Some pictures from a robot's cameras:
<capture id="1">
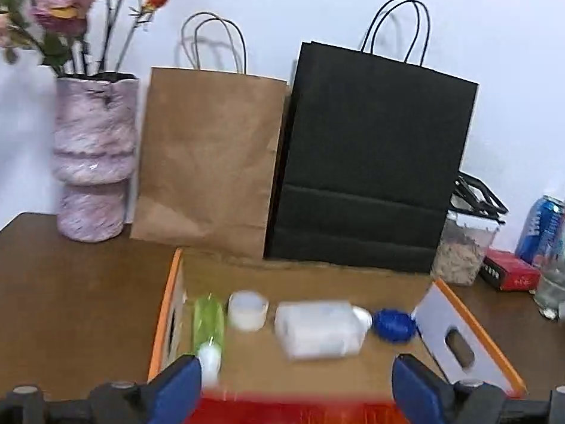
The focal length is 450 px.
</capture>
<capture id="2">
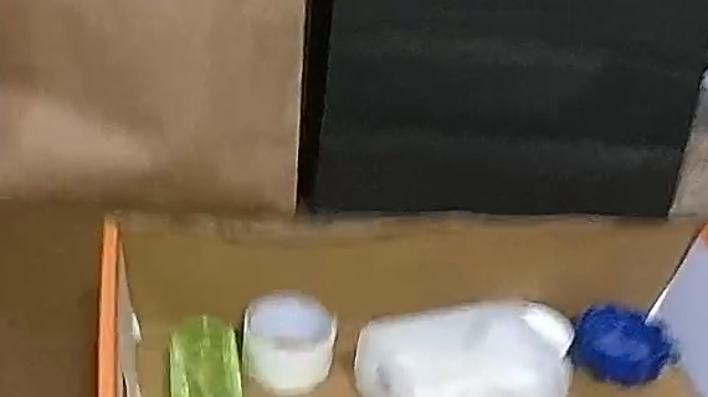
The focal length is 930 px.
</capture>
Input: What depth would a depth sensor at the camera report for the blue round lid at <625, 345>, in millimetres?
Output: 472 mm
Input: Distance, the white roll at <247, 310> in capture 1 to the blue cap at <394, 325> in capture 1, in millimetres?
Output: 179 mm
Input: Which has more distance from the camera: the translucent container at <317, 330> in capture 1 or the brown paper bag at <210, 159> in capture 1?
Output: the brown paper bag
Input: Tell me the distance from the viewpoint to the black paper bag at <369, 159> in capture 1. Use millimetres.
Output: 603 mm
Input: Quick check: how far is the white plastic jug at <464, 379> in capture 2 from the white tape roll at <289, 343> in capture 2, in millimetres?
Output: 85 mm
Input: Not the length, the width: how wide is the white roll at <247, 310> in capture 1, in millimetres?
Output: 44 mm
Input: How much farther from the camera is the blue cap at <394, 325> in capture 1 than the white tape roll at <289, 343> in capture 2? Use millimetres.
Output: 87 mm
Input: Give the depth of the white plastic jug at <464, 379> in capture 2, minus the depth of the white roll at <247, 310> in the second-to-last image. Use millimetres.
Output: -79 mm
